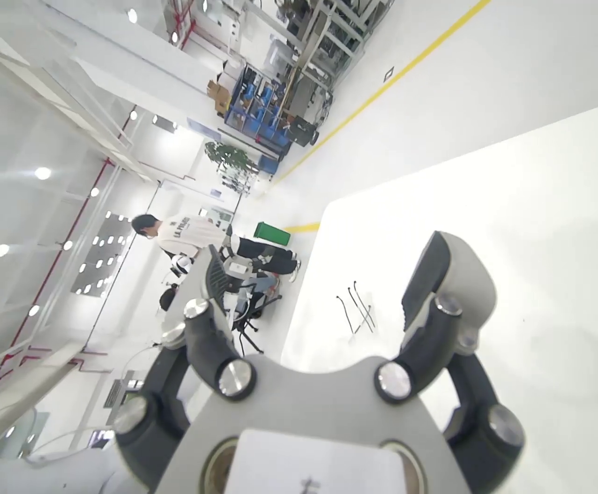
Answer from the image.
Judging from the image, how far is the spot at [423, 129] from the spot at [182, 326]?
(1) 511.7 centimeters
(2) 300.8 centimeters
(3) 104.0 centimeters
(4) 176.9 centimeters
4
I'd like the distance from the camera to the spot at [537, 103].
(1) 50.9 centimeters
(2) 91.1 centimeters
2
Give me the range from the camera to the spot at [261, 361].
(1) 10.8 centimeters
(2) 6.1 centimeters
2
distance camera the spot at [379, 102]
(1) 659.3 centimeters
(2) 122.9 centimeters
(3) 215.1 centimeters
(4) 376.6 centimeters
3
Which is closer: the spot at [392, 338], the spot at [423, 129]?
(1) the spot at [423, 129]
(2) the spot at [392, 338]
2
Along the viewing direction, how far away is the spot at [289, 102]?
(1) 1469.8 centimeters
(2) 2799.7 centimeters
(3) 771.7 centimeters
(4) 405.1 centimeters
4
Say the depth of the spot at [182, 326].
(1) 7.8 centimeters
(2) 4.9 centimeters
1
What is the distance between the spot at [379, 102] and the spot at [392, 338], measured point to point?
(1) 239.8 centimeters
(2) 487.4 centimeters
1
